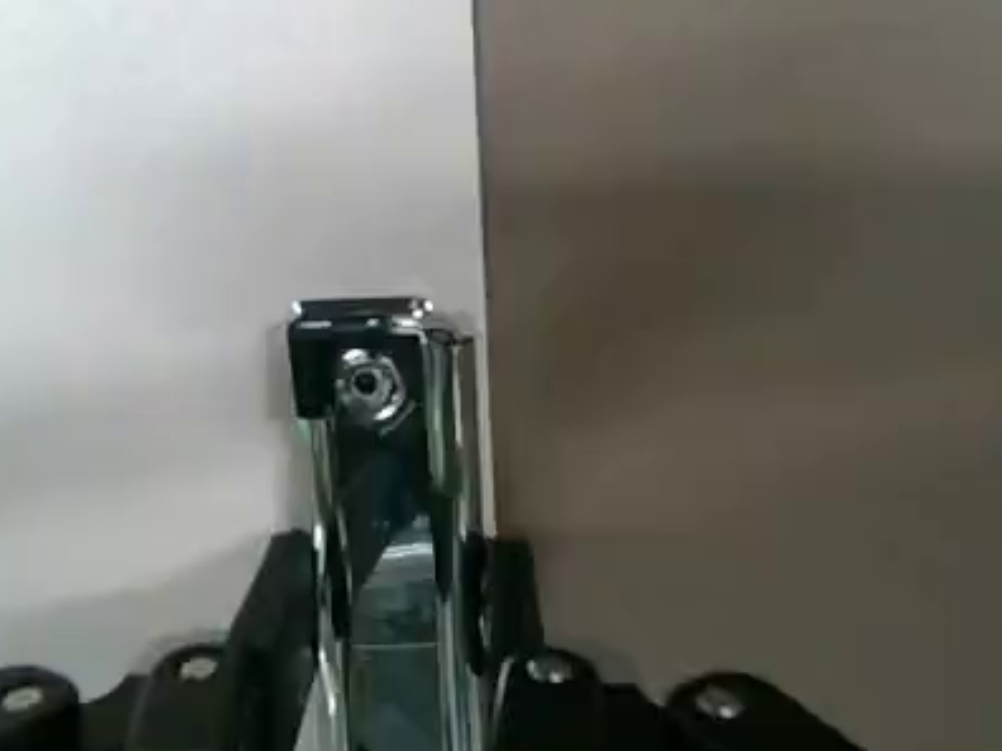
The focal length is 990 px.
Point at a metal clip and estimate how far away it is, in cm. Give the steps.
Position in the image: (383, 370)
Edge pixels: (320, 585), (472, 571)
Apparent size = sqrt((472 - 320)^2 + (585 - 571)^2) = 153 px
Real size: about 2.2 cm
Depth = focal length * real size / apparent size = 990 * 2.2 / 153 = 14.2 cm
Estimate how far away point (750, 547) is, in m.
0.16
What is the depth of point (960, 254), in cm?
14.7
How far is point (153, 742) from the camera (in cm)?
9.3
